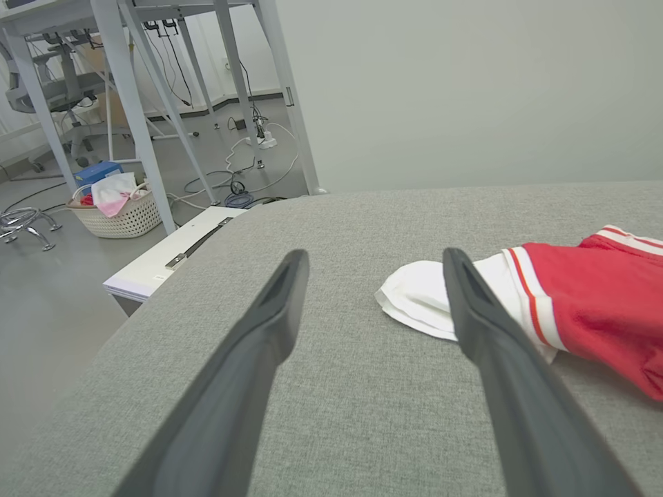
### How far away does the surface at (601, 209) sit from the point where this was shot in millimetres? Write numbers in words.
Two hundred ninety-six millimetres.

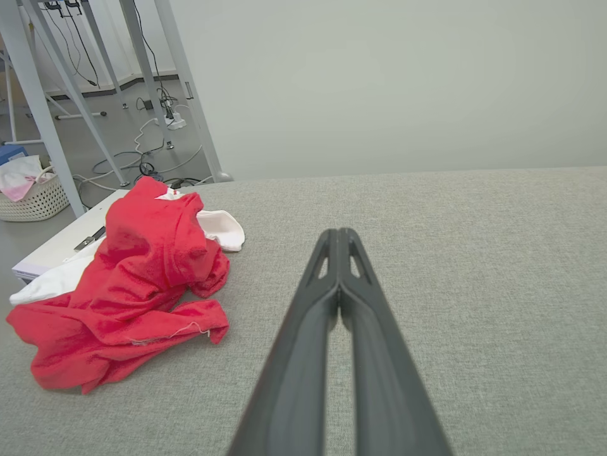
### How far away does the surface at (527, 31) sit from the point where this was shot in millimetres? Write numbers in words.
Four hundred eighty-eight millimetres.

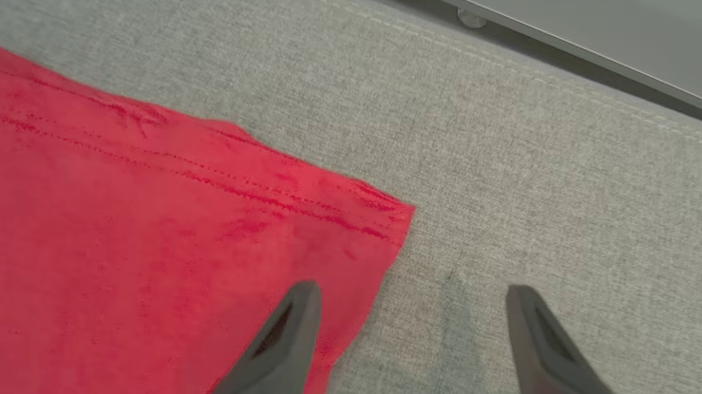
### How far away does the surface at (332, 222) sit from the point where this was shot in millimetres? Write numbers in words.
One hundred seventy millimetres.

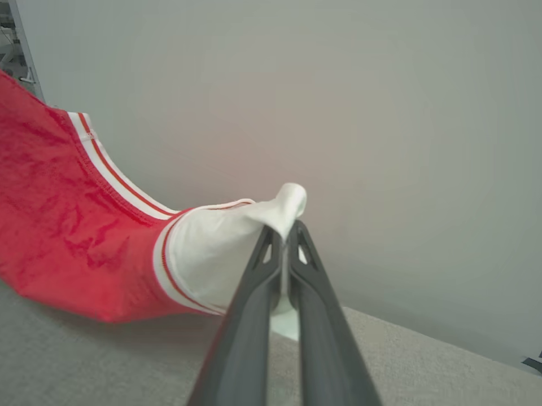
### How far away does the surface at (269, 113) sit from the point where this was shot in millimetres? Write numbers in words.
Four hundred eleven millimetres.

